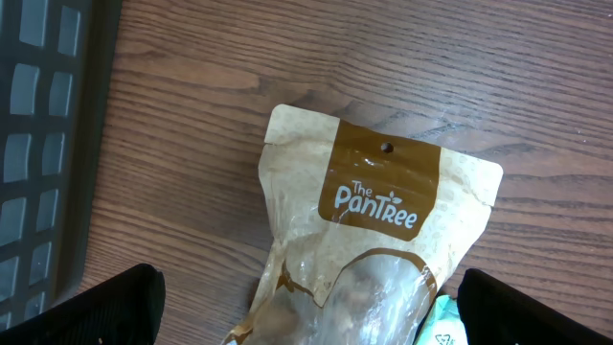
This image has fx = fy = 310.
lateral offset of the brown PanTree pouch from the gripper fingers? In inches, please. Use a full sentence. The TCP must translate sideways to align with the brown PanTree pouch, by 1.7 inches right.
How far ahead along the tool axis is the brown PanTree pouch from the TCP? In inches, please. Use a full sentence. Depth-wise, along the approach, the brown PanTree pouch lies in front of the fingers by 3.4 inches.
